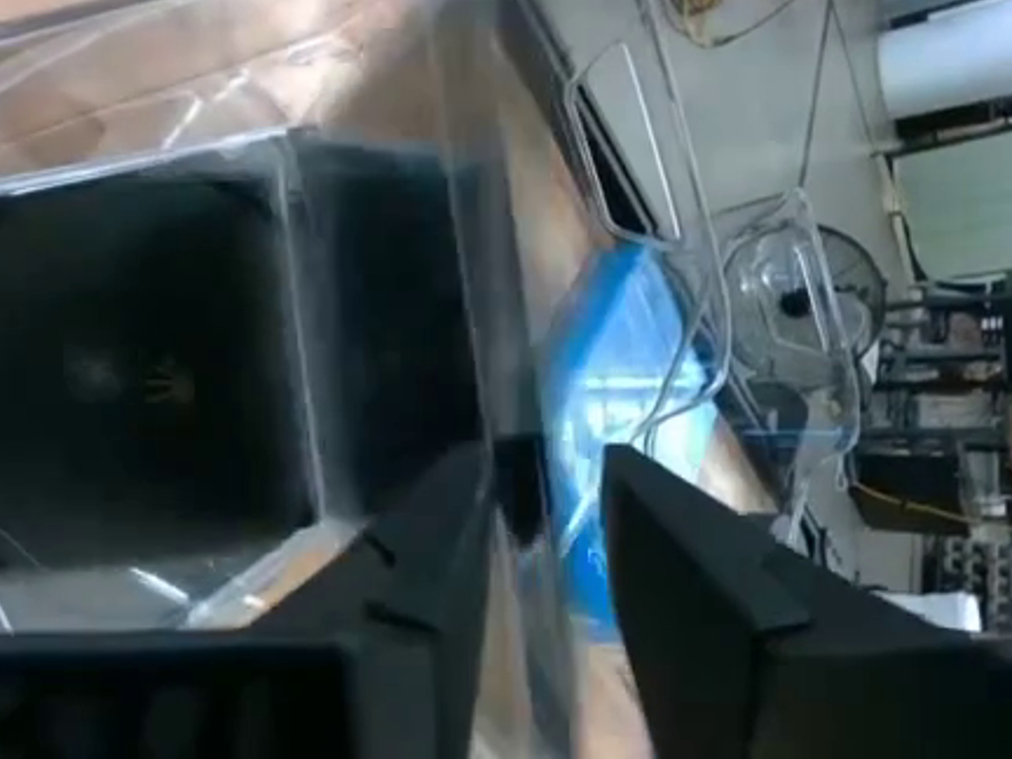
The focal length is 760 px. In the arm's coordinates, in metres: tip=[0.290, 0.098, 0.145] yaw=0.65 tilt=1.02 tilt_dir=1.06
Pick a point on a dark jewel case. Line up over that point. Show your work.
Dark jewel case: at (78, 371)
Spot straight below the gripper: (40, 420)
Gap right in the picture ~ 0.010 m
Gap up in the picture ~ 0.012 m
Picture right, in the arm's axes = (cos(yaw), sin(yaw)) = (cos(0.65), sin(0.65)) = (0.796, 0.605)
Picture up, in the arm's axes = (-sin(yaw), cos(yaw)) = (-0.605, 0.796)
Move = gap right * picture right + gap up * picture up = 0.010 * (0.796, 0.605) + 0.012 * (-0.605, 0.796) = (0.001, 0.016) m
Goal = tip + move = (0.290, 0.098) + (0.001, 0.016) = (0.291, 0.114) m
Length of the move = sqrt(0.001**2 + 0.016**2) = 0.016 m
Lined up before moving (within 0.02 m)? 0.016 < 0.02, so yes
